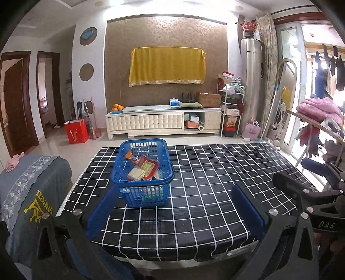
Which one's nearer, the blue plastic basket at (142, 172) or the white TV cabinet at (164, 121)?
That would be the blue plastic basket.

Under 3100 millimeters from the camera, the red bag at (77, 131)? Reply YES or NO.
YES

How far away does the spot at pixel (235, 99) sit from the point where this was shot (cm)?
Its depth is about 177.4 centimeters.

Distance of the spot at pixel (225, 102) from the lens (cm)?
That's 177.8 centimeters.

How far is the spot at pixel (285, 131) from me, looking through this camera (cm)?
Looks like 151.1 centimeters.

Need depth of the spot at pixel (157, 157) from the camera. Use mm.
Maybe 564 millimeters.

